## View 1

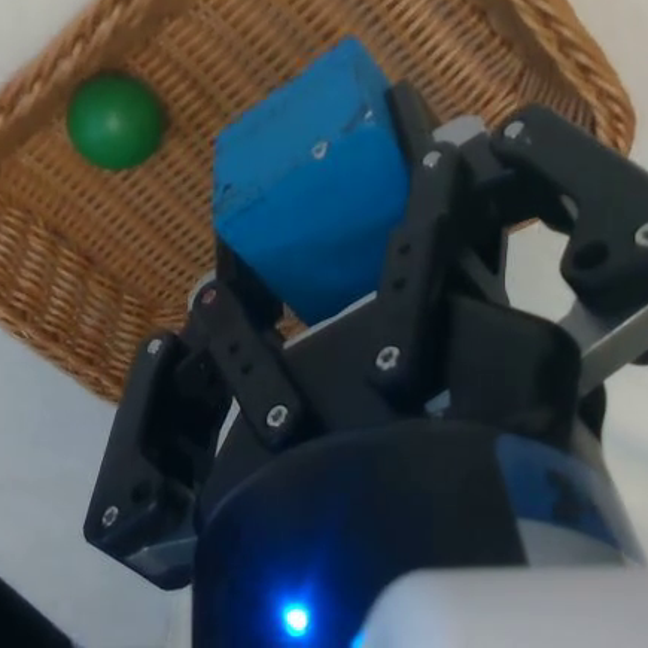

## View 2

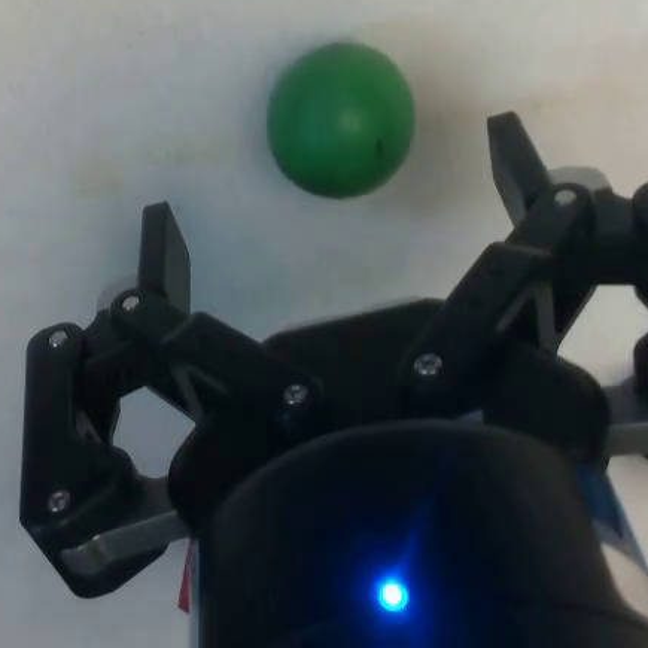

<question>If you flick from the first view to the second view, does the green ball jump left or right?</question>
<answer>right</answer>
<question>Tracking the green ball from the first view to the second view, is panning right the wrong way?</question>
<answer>no</answer>
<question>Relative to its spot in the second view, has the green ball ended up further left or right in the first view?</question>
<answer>left</answer>
